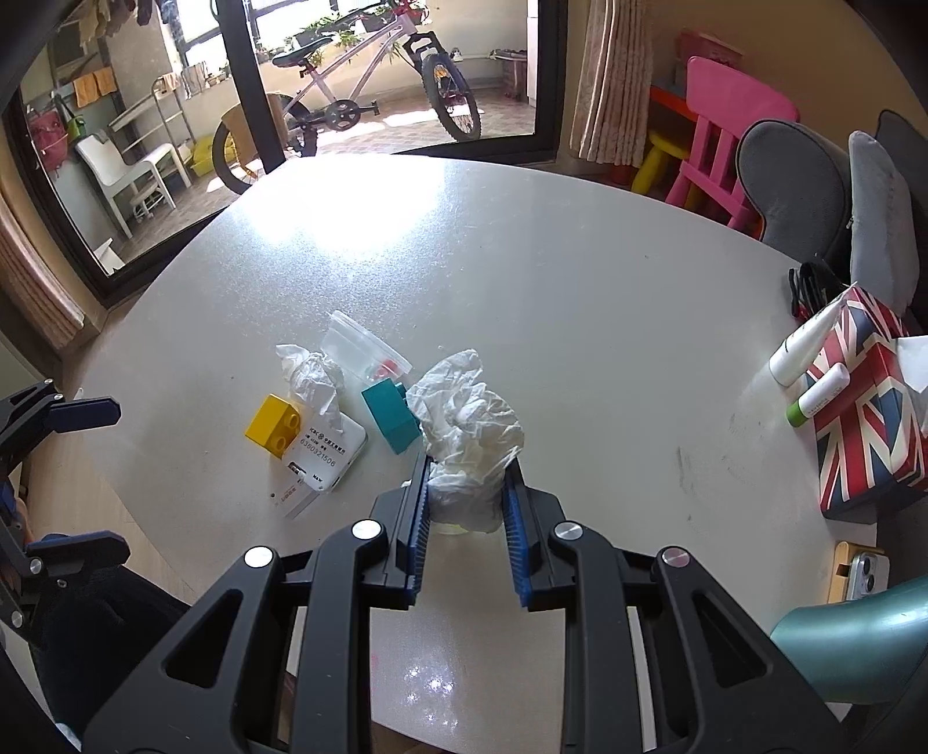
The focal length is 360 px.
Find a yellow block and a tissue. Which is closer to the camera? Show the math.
Yellow block: at (275, 425), depth ≈ 18.8 cm
Tissue: at (471, 430), depth ≈ 10.4 cm
Compare the depths: 10.4 < 18.8
Closer to the camera: tissue
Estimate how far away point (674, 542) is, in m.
0.166
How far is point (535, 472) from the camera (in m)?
0.198
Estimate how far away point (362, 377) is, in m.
0.226
